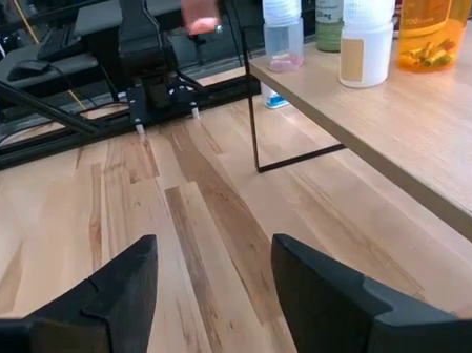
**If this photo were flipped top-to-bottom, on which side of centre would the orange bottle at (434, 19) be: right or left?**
right

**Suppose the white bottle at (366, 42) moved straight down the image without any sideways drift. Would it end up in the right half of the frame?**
yes

